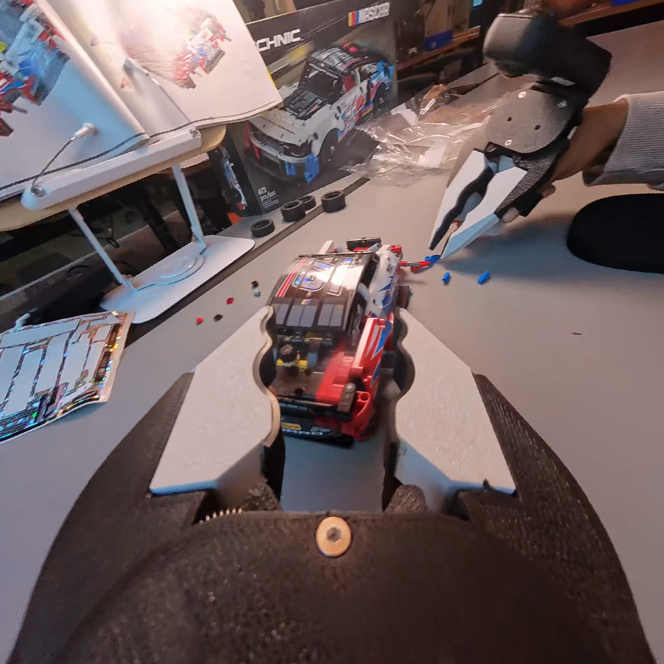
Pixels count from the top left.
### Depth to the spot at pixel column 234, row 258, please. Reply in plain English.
About 46.9 centimeters.

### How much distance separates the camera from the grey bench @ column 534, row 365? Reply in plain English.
Its depth is about 21.2 centimeters.

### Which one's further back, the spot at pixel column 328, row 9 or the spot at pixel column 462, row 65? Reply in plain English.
That's the spot at pixel column 462, row 65.

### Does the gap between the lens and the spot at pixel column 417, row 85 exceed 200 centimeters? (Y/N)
N

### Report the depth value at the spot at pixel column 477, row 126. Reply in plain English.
The spot at pixel column 477, row 126 sits about 53.0 centimeters away.

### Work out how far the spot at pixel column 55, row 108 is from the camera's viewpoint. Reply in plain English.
Looks like 31.1 centimeters.

